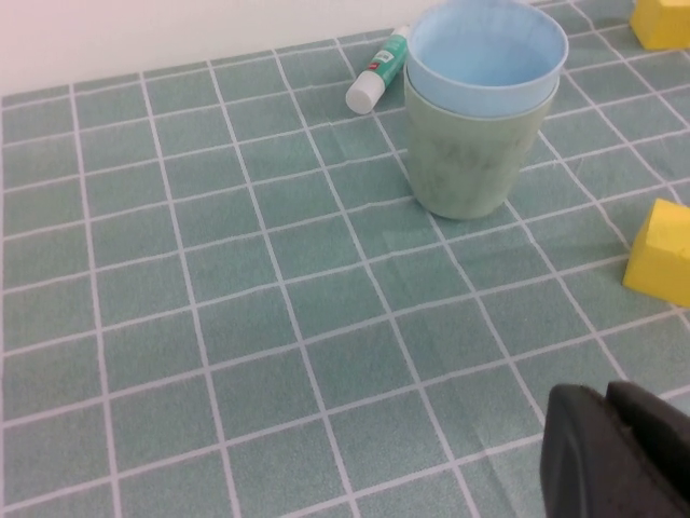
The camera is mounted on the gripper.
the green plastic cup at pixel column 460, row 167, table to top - 0.08 m
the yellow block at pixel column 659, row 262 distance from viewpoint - 0.33 m
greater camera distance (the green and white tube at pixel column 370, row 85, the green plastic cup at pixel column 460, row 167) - the green and white tube
